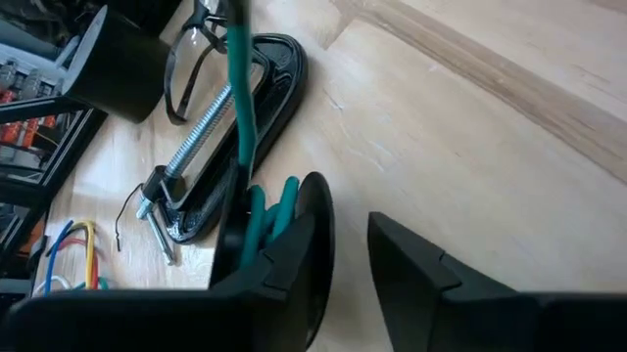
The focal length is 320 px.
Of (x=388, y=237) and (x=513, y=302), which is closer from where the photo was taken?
(x=513, y=302)

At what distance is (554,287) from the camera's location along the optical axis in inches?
3.41

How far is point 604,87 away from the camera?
0.306 ft

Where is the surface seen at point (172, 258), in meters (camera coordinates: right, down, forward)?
(-0.098, 0.060, 0.220)

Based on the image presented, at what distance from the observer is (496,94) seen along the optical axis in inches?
4.47

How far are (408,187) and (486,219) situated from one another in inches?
1.20

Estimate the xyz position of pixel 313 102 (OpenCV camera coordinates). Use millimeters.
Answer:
(1, -40, 177)

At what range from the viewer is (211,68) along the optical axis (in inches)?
11.14

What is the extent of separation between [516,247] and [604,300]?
6.8cm

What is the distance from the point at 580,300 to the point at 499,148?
3.29 inches

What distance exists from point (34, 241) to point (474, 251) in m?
0.701

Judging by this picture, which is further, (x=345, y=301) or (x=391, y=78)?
(x=391, y=78)

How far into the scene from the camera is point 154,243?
0.249 meters

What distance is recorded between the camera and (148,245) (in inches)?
9.98

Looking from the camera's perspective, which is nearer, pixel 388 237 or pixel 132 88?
pixel 388 237

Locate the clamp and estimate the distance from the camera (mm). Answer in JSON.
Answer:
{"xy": [220, 147], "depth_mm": 196}

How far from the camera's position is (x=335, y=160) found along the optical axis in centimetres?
15.3

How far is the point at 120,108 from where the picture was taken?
1.120ft
